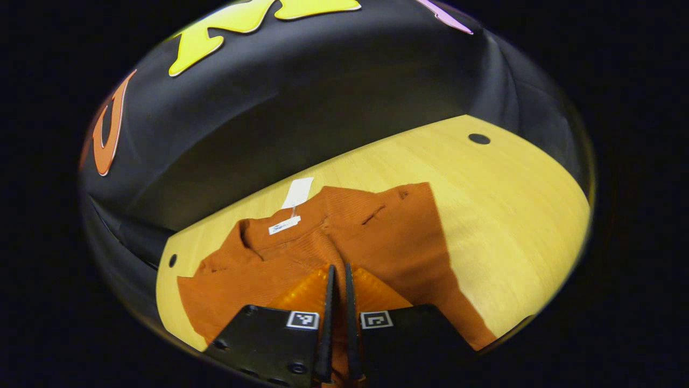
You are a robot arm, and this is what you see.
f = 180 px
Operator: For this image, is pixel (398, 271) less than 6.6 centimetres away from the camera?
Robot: Nope
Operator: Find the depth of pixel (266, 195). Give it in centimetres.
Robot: Maybe 31.6 centimetres.
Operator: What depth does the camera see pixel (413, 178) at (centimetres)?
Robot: It's 23.2 centimetres away.
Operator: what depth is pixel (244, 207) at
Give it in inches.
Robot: Depth: 12.3 inches.
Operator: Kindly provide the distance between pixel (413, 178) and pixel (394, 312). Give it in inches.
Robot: About 8.2 inches.
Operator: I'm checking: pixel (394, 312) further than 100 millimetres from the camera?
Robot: Nope
